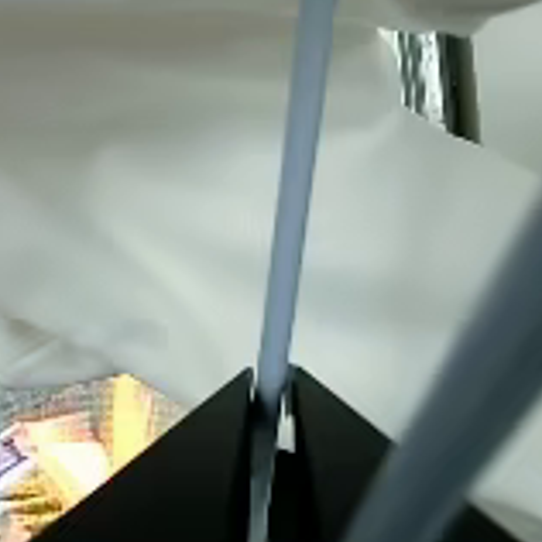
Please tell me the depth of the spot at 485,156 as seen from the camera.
13.7 inches

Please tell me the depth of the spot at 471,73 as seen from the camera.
14.0 inches

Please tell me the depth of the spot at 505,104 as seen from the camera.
14.1 inches

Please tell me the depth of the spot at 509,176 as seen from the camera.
13.7 inches

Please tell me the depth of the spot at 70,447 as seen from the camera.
12.4 inches

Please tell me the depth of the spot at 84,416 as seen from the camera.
12.4 inches

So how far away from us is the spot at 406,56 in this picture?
13.7 inches

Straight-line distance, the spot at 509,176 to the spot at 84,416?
7.9 inches

